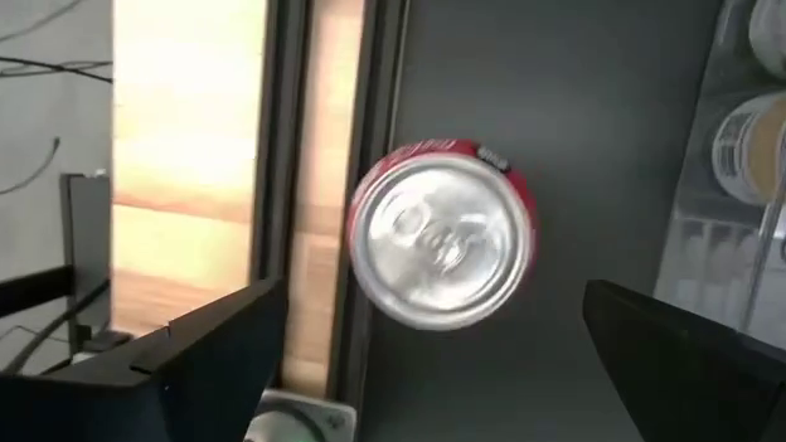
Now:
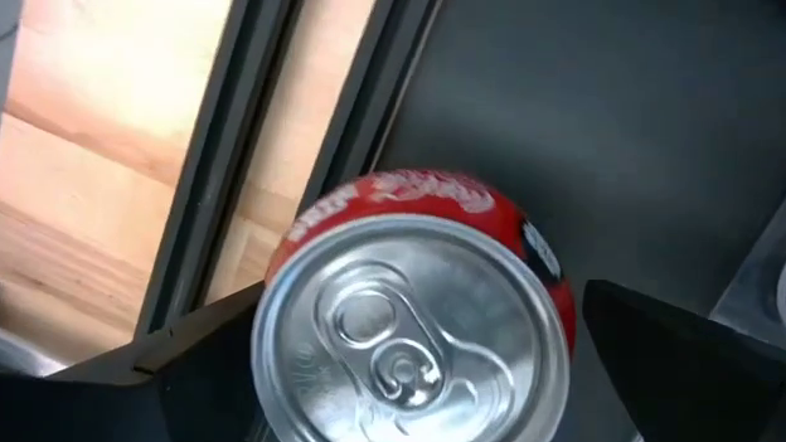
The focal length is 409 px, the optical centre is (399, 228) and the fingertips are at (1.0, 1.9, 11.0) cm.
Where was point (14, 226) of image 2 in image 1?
[134, 286]
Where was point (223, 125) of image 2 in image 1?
[275, 164]
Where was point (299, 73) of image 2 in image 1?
[318, 112]
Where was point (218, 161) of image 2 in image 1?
[277, 192]
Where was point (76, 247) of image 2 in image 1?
[183, 289]
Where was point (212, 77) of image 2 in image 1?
[260, 134]
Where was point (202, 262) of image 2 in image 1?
[280, 273]
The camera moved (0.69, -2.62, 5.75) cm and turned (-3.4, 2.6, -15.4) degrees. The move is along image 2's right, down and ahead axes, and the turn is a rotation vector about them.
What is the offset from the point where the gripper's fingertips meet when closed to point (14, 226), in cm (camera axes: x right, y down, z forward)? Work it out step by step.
Match in image 1: (134, 286)
Lens distortion: small
With the camera's turn undone = (134, 286) rotated by (3.4, -2.6, 15.4) degrees = (105, 186)
Shift in x = 105 - 14 = 91 px
Pixels from centre = 105 - 399 = -294 px
Depth = (focal length * move right - pixels from centre * move ahead) / shift = (409 * 0.69 - (-294) * 5.75) / 91 = (282.21 - (-1690.5)) / 91 = 1972.71 / 91 = 21.7 cm
Right of the camera ~ -20.7 cm
Down from the camera ~ -0.1 cm
Offset = (right, down, depth) - fingertips = (-20.7, -0.1, 21.7) - (1.0, 1.9, 11.0) = (-21.7, -2.0, 10.7) cm
Is that point where the fingertips would close? no
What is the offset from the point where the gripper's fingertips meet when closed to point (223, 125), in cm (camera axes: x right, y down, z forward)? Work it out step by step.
Match in image 1: (275, 164)
Lens distortion: small
With the camera's turn undone = (275, 164) rotated by (3.4, -2.6, 15.4) degrees = (278, 104)
Shift in x = 278 - 223 = 55 px
Pixels from centre = 278 - 399 = -121 px
Depth = (focal length * move right - pixels from centre * move ahead) / shift = (409 * 0.69 - (-121) * 5.75) / 55 = (282.21 - (-695.75)) / 55 = 977.96 / 55 = 17.8 cm
Right of the camera = (x - centre x) * depth / focal length = (223 - 399) * 17.8 / 409 = -7.7 cm
Down from the camera = (y - centre y) * depth / focal length = (125 - 228) * 17.8 / 409 = -4.5 cm
Offset = (right, down, depth) - fingertips = (-7.7, -4.5, 17.8) - (1.0, 1.9, 11.0) = (-8.7, -6.4, 6.8) cm
Is that point where the fingertips would close? no
